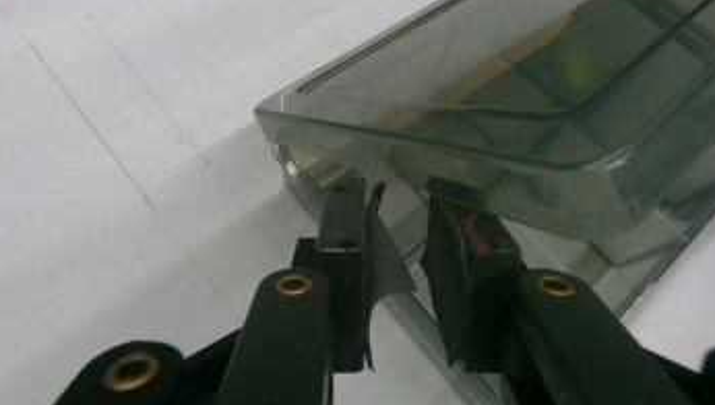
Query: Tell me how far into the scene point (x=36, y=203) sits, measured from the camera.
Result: around 18.5 centimeters
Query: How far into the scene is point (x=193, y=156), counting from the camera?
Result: around 20.2 centimeters
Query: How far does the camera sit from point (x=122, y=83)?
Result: around 21.1 centimeters
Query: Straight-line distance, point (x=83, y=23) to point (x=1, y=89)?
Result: around 5.0 centimeters
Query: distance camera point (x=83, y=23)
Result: around 22.1 centimeters
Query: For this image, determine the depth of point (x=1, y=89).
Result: around 20.2 centimeters
